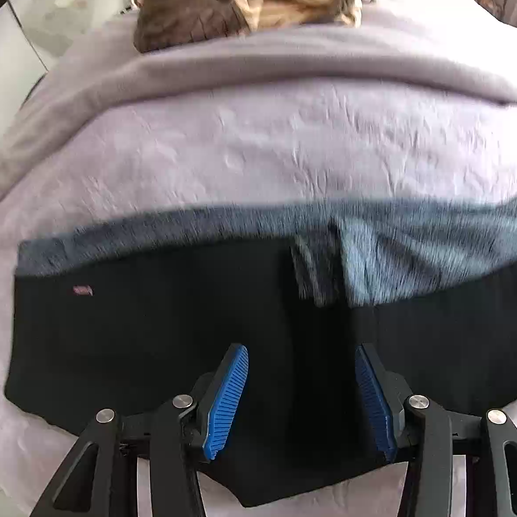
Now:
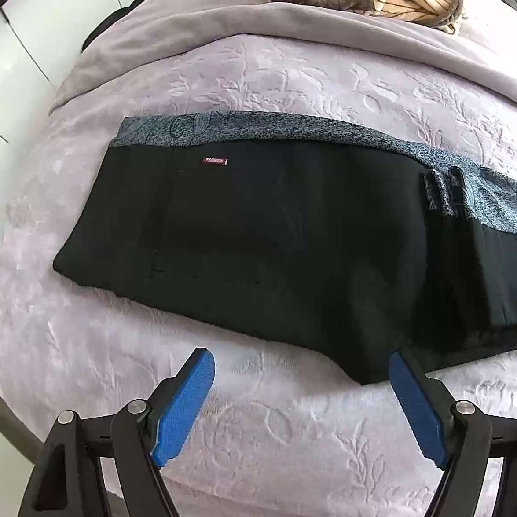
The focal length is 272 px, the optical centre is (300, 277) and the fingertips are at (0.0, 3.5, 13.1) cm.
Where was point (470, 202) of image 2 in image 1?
[356, 275]
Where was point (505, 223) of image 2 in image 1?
[424, 280]
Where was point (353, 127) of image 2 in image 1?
[193, 219]
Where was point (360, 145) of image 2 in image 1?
[196, 245]
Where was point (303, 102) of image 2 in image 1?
[153, 189]
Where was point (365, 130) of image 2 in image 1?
[204, 221]
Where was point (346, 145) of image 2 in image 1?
[183, 248]
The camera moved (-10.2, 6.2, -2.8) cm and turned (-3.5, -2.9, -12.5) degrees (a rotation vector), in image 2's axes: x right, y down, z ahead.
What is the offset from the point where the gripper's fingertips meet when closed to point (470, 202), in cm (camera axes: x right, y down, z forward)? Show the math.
In image 1: (356, 275)
Lens distortion: too large to triangulate
Depth by eye ≈ 18.6 cm
Right of the camera ≈ 14.1 cm
Down from the camera ≈ -6.2 cm
From the fingertips = (right, down, depth) - fingertips = (14.1, -6.2, 18.6) - (0.0, 3.5, 13.1) = (14.1, -9.7, 5.5) cm
Is that point where the fingertips would close? no
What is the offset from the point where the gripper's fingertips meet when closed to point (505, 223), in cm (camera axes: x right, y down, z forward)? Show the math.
In image 1: (424, 280)
Lens distortion: too large to triangulate
Depth by eye ≈ 20.2 cm
Right of the camera ≈ 19.8 cm
Down from the camera ≈ -5.2 cm
From the fingertips = (right, down, depth) - fingertips = (19.8, -5.2, 20.2) - (0.0, 3.5, 13.1) = (19.8, -8.7, 7.1) cm
Is that point where the fingertips would close? no
